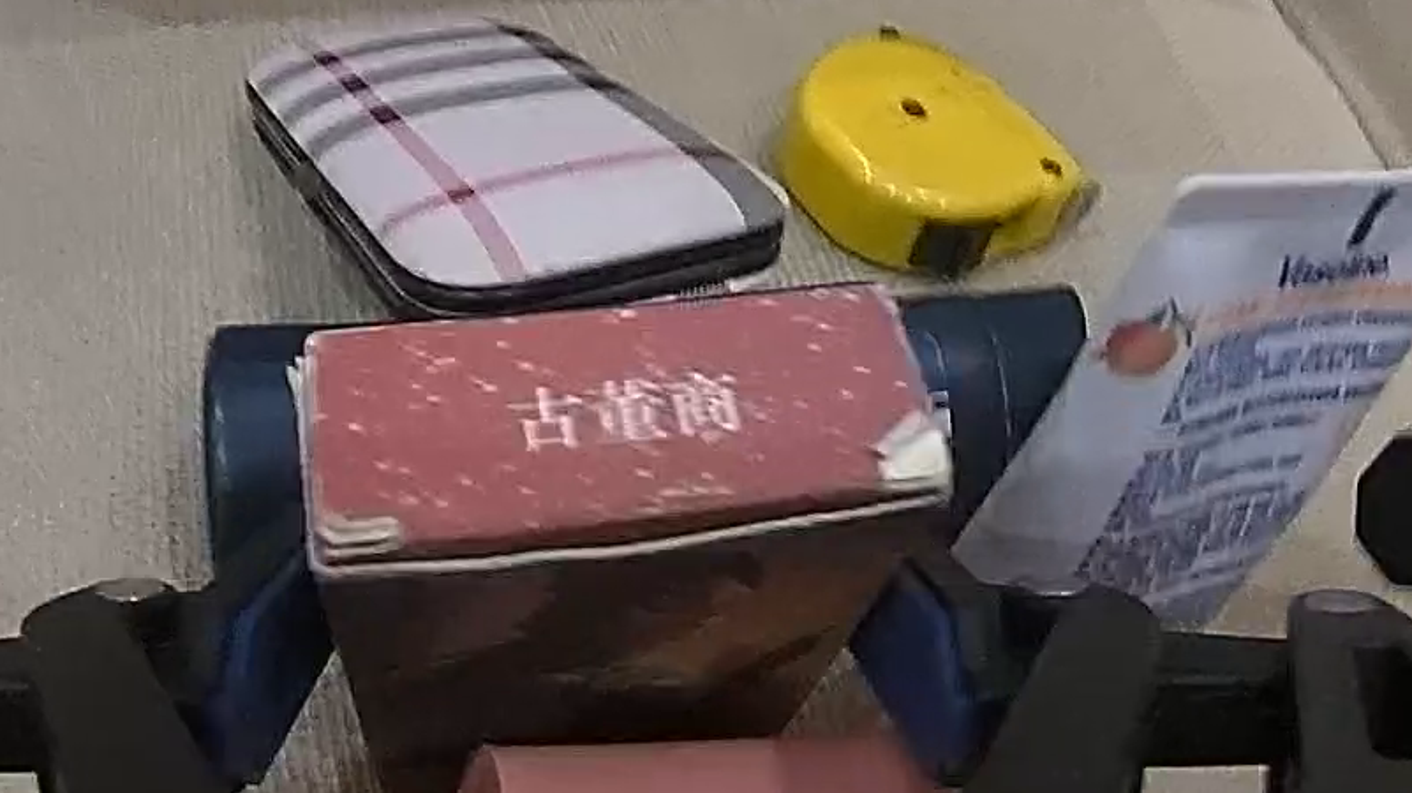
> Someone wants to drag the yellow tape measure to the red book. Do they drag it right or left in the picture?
left
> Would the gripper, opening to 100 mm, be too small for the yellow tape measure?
no
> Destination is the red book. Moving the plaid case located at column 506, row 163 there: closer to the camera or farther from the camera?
closer
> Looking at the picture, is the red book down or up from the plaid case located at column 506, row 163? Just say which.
down
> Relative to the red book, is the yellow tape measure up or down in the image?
up
